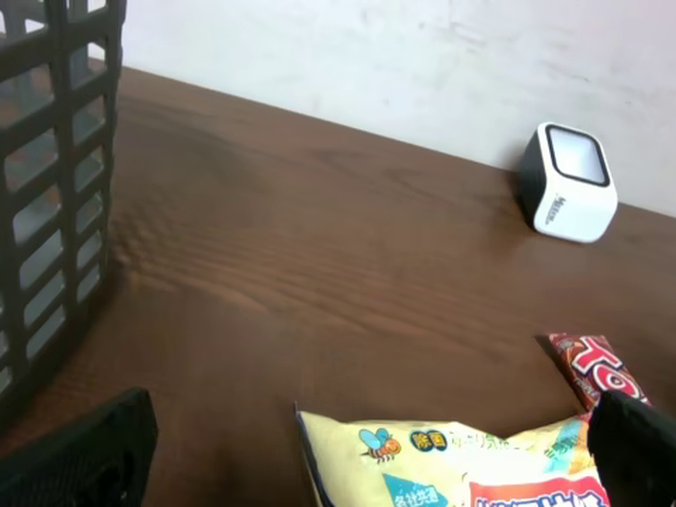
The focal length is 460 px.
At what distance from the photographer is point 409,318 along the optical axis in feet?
1.113

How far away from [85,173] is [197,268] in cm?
13.2

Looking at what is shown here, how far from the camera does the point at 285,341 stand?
296 millimetres

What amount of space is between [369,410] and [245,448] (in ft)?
0.246

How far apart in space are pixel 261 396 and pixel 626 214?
1.795 feet

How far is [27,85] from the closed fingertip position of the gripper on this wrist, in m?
0.151

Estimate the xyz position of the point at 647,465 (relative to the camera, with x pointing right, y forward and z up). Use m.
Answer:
(0.052, 0.072, -0.035)

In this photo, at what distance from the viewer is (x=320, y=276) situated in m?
0.352

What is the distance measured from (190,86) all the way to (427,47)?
0.283m

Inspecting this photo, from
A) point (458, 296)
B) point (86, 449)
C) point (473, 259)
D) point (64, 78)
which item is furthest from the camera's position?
point (473, 259)

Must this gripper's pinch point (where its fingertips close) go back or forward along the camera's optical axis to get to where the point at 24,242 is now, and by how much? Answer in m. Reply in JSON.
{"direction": "forward", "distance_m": 0.074}

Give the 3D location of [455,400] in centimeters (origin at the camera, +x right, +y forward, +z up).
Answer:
(7.6, 29.2, -9.5)

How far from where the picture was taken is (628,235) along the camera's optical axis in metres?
0.534

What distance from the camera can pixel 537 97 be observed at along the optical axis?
21.04 inches

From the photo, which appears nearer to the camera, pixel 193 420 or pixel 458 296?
pixel 193 420

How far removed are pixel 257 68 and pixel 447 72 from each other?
0.736 ft

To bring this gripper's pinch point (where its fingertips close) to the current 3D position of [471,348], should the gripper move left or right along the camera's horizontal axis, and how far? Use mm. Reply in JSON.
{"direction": "right", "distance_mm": 93}

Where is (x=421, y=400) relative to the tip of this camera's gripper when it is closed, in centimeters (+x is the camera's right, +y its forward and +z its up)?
(4.8, 19.1, -5.9)

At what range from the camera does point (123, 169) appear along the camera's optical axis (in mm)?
398

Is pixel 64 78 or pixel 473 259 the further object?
pixel 473 259

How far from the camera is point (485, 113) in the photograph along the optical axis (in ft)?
1.810

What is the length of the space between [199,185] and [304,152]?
0.441 feet

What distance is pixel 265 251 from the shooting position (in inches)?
14.13

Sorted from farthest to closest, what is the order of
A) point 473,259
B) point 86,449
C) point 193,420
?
point 473,259, point 193,420, point 86,449

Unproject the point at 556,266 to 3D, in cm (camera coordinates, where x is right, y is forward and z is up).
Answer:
(22.0, 44.4, -1.3)

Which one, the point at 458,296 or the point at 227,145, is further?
the point at 227,145

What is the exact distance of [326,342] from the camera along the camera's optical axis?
11.94 inches
